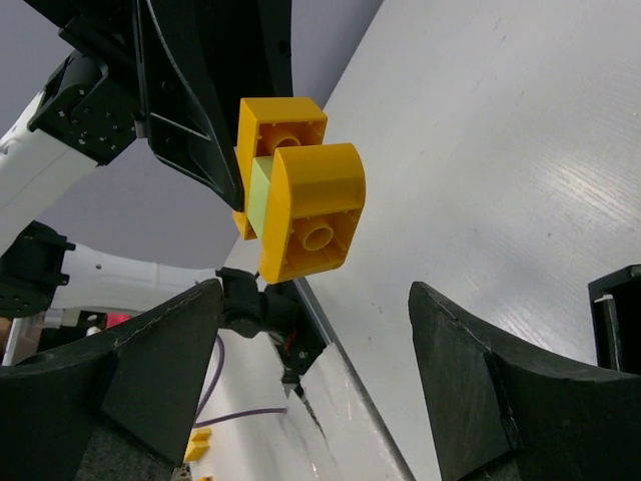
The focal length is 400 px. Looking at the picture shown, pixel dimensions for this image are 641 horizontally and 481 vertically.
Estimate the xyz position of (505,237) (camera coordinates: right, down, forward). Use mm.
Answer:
(179, -1, 396)

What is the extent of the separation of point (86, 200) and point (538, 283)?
2.429 ft

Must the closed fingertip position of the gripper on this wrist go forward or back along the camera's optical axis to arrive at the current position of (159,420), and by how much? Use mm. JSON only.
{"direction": "back", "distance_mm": 53}

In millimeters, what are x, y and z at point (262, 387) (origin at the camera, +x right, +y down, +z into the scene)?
(-115, 261, 688)

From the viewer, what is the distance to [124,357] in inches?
3.16

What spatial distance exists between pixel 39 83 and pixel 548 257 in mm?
721

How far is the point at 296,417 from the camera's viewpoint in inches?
23.21

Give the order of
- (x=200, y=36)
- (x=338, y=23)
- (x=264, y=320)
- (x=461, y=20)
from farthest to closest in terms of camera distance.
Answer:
1. (x=338, y=23)
2. (x=264, y=320)
3. (x=461, y=20)
4. (x=200, y=36)

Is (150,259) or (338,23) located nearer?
(338,23)

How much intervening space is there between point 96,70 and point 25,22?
0.423 metres

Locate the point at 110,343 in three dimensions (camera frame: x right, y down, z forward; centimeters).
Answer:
(-4.7, 2.3, 8.4)

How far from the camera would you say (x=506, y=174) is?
0.411 metres

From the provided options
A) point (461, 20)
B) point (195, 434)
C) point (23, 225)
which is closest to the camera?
point (23, 225)

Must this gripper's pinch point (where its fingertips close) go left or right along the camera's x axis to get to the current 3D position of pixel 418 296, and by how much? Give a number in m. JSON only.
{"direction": "right", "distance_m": 0.036}

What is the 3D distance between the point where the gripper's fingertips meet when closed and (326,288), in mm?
465

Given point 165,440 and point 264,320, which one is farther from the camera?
point 264,320

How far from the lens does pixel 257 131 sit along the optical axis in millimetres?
152

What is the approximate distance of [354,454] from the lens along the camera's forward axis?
48.1 centimetres

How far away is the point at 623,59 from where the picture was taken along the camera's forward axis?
1.135 ft

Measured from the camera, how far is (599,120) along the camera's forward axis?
0.349 m

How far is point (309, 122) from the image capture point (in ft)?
0.532

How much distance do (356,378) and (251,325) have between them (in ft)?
0.558

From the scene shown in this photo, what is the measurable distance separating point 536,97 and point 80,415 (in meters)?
0.458

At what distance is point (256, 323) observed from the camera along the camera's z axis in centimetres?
57.8

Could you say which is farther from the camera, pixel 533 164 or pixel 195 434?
pixel 195 434

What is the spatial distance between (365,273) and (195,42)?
41.1cm

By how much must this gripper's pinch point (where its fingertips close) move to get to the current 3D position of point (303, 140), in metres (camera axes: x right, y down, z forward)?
(-0.005, -0.060, 0.017)
